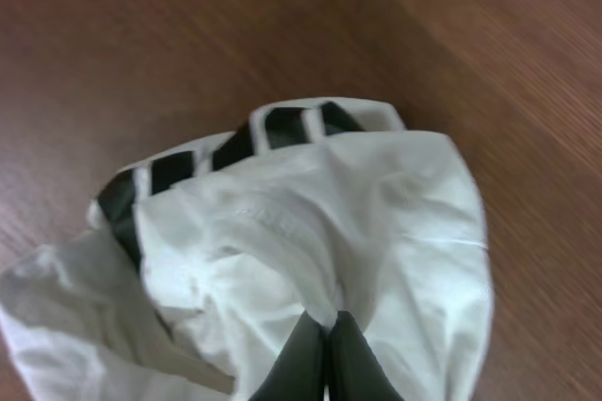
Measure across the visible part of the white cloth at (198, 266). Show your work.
True span ≈ 18.6 cm
Edge pixels: (16, 266), (486, 266)
Span in pixels = 486 - 16 = 470 px
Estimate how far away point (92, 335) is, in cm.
15.0
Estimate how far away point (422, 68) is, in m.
0.213
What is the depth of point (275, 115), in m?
0.174
